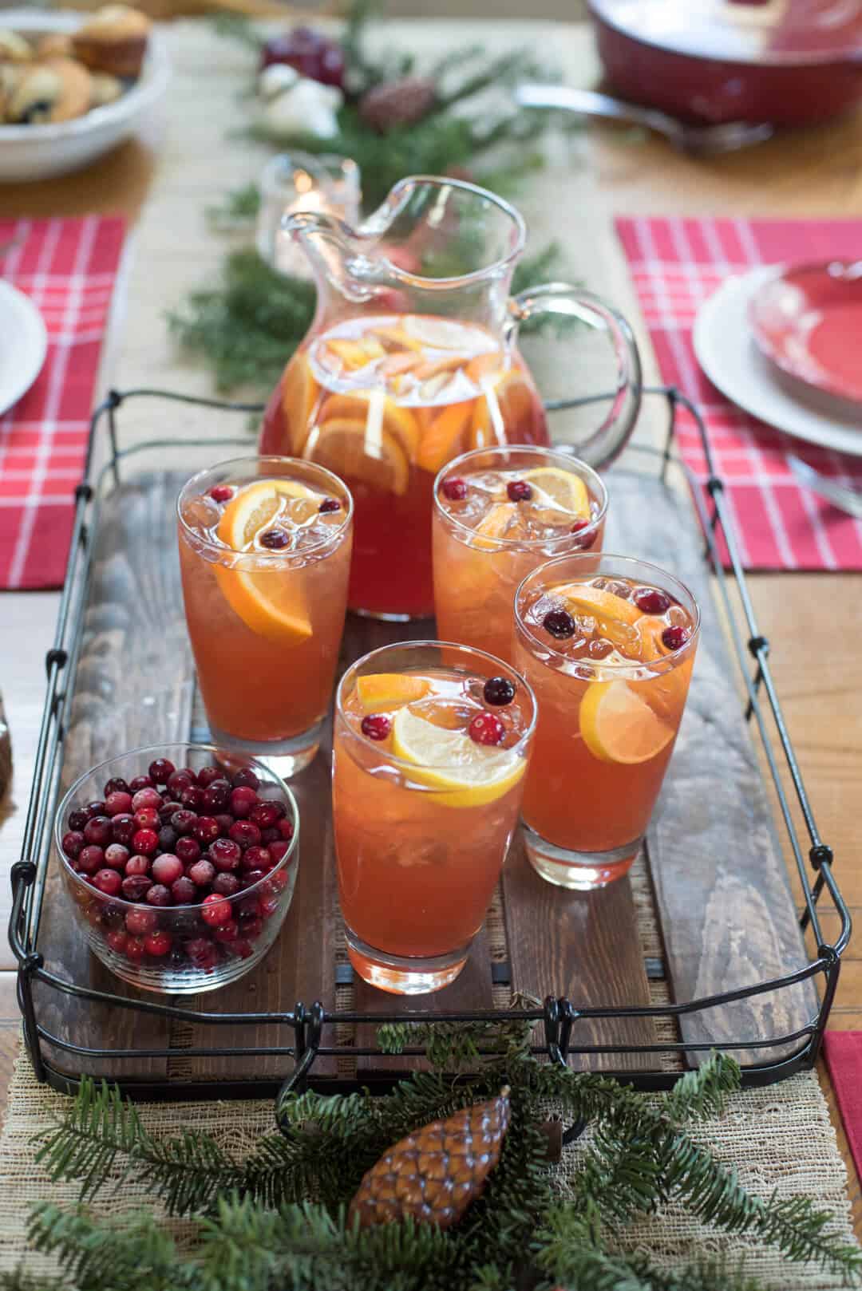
measured distance the orange slice seen at (x=265, y=585) to the orange punch drink seen at (x=425, y=804) (inches): 6.0
depth to the orange punch drink seen at (x=425, y=804) (inches): 32.7
the bowl of cranberries seen at (x=179, y=862)–the silver utensil seen at (x=646, y=119) distance (inches): 38.0
